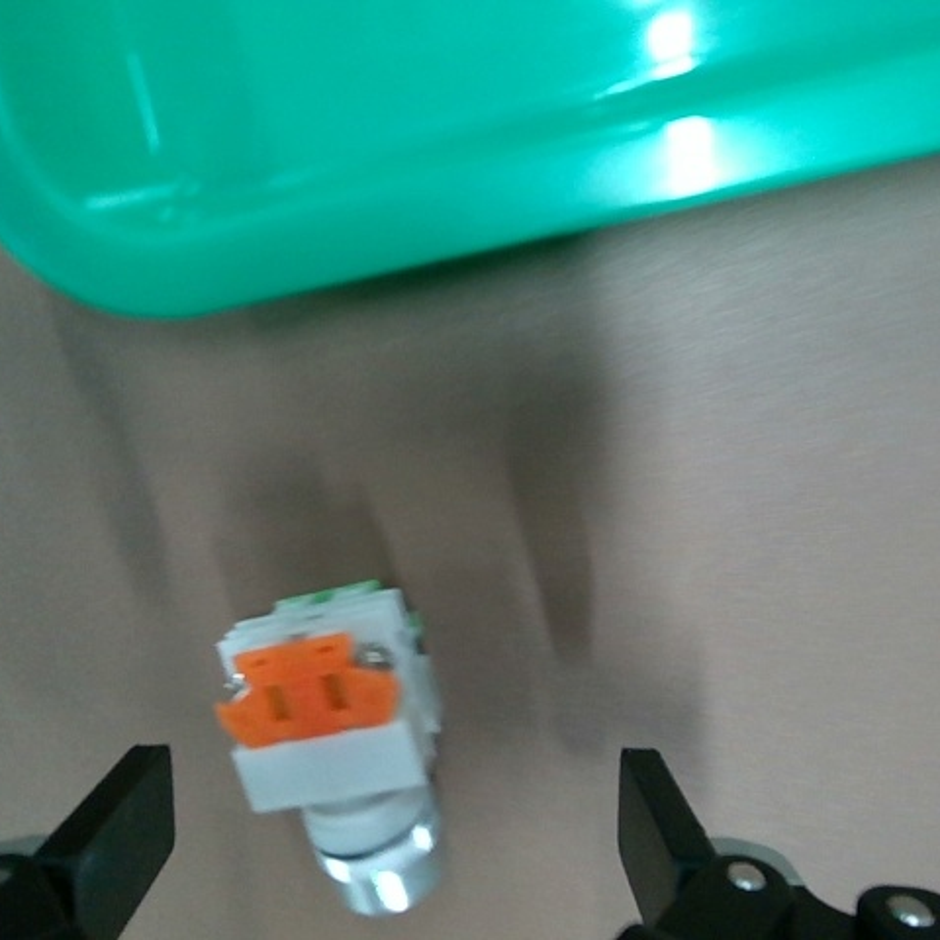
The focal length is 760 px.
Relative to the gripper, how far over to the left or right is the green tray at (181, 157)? 4.0 cm left
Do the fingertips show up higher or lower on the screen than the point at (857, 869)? higher
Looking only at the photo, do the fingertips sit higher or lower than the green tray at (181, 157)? lower
